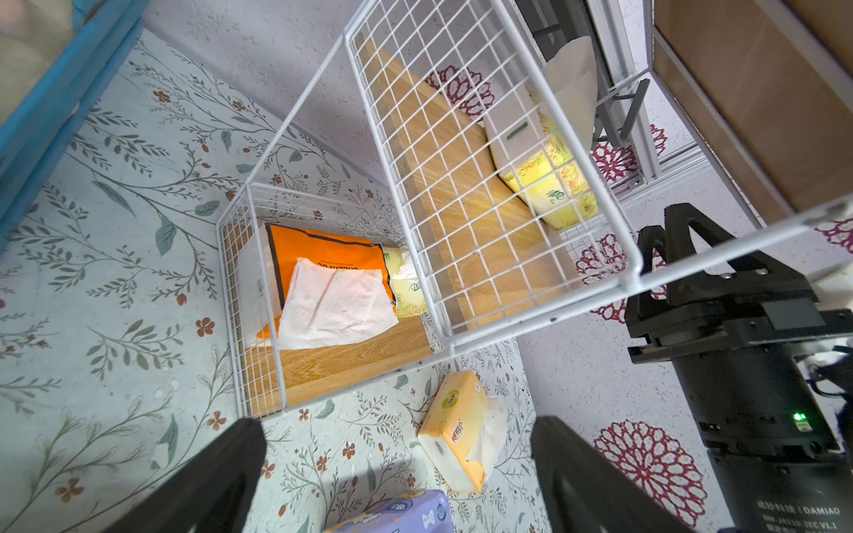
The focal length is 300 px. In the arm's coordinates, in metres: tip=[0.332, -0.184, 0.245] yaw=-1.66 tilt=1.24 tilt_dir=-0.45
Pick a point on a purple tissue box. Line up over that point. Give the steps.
Purple tissue box: pixel (419, 511)
Going straight down, the gripper lands at: (184, 467)
Offset right in the image ≈ 0.208 m
Offset up in the image ≈ -0.031 m
Image right, in the arm's axes = (cos(yaw), sin(yaw)) = (cos(-1.66), sin(-1.66)) = (-0.089, -0.996)
Image up, in the arm's axes = (-sin(yaw), cos(yaw)) = (0.996, -0.089)
Move = offset right × image right + offset up × image up = 0.208 × (-0.089, -0.996) + (-0.031) × (0.996, -0.089) = (-0.049, -0.204) m
New position = tip + move = (0.332, -0.184) + (-0.049, -0.204) = (0.283, -0.388) m
Distance to move = √((-0.049)² + (-0.204)²) = 0.210 m
Lined up before the move (within 0.02 m)? 0.210 ≥ 0.02, so no
